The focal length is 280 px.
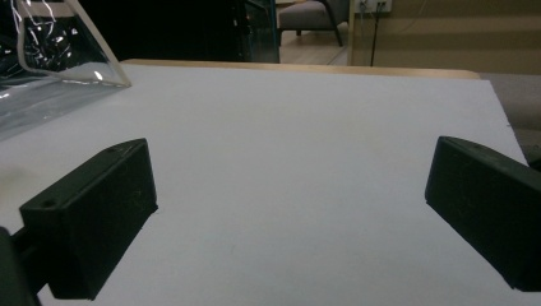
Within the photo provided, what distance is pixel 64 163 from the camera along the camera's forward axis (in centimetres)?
28.3

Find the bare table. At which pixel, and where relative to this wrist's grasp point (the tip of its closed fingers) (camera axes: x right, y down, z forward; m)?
[306, 139], offset (0.027, -0.019, 0.156)

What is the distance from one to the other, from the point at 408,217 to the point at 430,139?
103 mm

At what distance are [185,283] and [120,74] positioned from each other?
0.441 metres

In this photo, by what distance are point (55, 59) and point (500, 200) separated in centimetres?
68.8

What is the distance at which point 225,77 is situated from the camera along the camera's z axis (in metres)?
0.462

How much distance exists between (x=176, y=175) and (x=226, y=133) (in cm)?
7.9

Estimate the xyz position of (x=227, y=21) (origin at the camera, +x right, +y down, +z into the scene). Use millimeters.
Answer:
(-173, -539, 1130)

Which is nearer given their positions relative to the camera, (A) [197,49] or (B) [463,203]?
(B) [463,203]

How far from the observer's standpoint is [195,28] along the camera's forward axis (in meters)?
1.089

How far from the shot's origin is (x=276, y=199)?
206 mm

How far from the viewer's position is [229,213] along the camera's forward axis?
20.1 cm

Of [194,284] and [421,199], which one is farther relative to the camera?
[421,199]

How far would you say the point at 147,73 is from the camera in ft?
1.744

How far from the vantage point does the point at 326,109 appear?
0.327 meters

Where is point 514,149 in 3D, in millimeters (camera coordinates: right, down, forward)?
(200, -2, 224)

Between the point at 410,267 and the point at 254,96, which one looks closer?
the point at 410,267

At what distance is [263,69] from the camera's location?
0.480 meters
